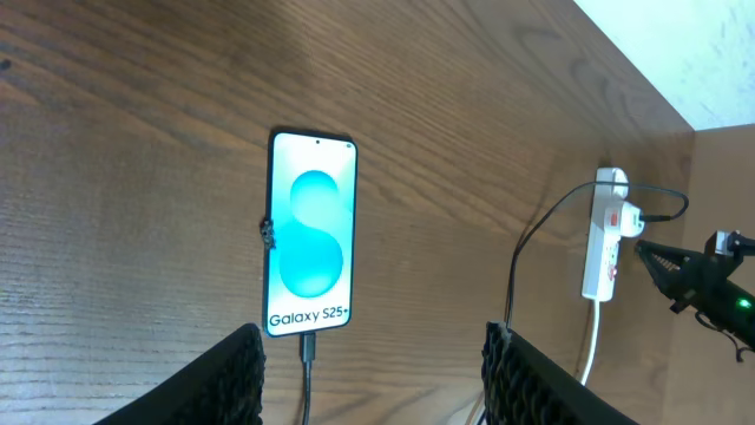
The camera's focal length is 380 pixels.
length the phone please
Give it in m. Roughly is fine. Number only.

0.16

